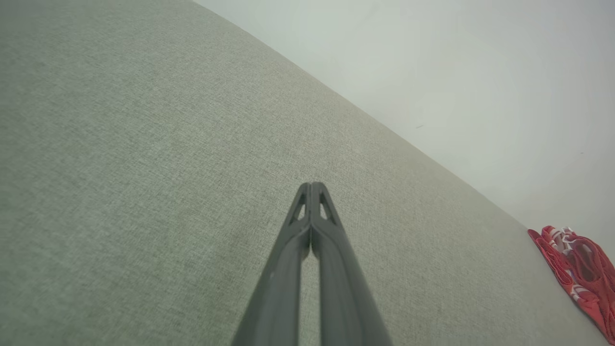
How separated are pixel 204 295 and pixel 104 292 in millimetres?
49

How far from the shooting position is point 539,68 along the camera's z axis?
19.48 inches

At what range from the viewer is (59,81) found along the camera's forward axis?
160mm

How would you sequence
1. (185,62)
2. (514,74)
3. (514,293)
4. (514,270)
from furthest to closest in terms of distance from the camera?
(514,74) → (514,270) → (514,293) → (185,62)

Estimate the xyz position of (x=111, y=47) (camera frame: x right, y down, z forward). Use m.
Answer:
(-0.184, -0.129, 0.206)

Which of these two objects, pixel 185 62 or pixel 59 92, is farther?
pixel 185 62

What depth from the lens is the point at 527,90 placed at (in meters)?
0.53

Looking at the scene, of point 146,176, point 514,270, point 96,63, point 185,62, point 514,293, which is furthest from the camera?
point 514,270

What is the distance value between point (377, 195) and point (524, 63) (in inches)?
21.97

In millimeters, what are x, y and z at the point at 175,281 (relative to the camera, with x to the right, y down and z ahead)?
(-77, 57, 132)

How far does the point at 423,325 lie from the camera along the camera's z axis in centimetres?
19.6

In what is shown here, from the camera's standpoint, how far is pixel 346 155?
0.28 metres

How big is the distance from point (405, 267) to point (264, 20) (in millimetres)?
593

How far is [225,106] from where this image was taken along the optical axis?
0.23 metres

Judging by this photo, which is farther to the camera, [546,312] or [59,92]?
[546,312]

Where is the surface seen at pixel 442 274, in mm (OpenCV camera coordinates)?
(143, 97, 241)

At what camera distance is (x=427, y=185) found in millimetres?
352

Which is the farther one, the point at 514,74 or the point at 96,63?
the point at 514,74

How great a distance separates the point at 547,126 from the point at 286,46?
700 millimetres

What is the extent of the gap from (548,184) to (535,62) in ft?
1.25

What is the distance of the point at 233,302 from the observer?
141 mm

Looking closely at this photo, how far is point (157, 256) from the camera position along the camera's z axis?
133mm

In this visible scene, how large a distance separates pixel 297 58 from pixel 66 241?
0.58 meters
